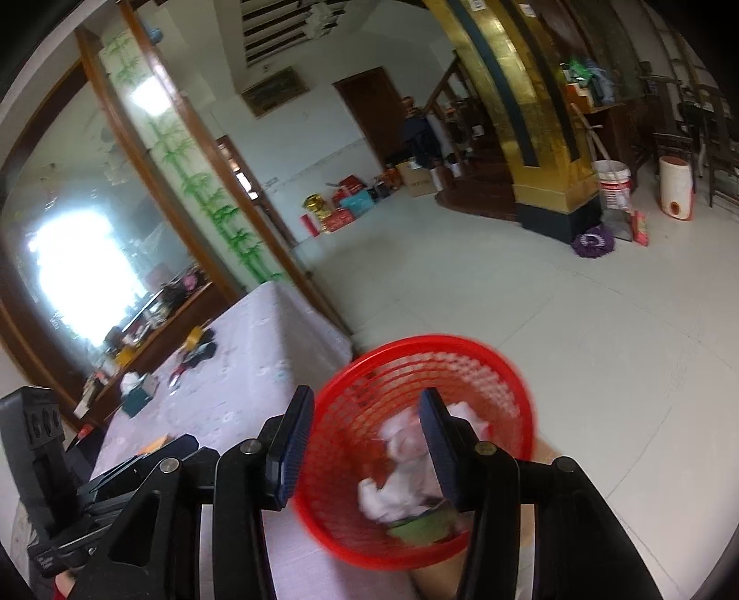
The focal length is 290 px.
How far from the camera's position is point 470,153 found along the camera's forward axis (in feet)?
8.193

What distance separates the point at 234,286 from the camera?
3.418 ft

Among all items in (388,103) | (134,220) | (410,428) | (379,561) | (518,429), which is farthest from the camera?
(388,103)

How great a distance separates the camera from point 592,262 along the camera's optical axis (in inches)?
46.13

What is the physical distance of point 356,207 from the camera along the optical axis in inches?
157.13

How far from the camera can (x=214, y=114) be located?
305.7 cm

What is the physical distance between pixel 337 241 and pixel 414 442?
344.2 centimetres

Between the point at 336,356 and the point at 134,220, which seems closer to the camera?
the point at 336,356

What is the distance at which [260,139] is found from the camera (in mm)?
3487

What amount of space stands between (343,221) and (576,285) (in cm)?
339.7

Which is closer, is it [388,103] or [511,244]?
[511,244]

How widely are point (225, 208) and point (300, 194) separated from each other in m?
3.425

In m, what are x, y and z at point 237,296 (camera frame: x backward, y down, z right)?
(-1.032, -0.090, -0.495)

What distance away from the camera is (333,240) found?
3.659 metres

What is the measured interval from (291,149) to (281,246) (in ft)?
12.005

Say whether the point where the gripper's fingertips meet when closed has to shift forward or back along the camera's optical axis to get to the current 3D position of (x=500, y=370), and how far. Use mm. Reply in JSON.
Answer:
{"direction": "forward", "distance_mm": 78}

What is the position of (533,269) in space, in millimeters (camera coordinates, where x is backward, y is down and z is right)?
(-1395, -284, 963)

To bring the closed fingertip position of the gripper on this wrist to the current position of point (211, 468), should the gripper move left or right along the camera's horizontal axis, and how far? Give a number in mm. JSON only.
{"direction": "left", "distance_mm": 46}

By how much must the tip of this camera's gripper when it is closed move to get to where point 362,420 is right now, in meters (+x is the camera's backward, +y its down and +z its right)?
(-0.168, 0.074, -0.003)

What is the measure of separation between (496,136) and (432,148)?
687mm

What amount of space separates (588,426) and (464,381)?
2.802 feet

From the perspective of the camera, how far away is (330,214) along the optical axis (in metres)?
4.074

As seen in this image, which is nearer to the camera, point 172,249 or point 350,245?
point 172,249

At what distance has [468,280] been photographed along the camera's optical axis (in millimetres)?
1627

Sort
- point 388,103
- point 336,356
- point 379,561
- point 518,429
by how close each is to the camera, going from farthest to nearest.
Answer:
1. point 388,103
2. point 336,356
3. point 518,429
4. point 379,561

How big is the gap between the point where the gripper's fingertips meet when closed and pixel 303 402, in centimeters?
3.6

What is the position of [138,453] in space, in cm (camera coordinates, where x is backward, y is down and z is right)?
(-45.7, 31.9, -53.6)
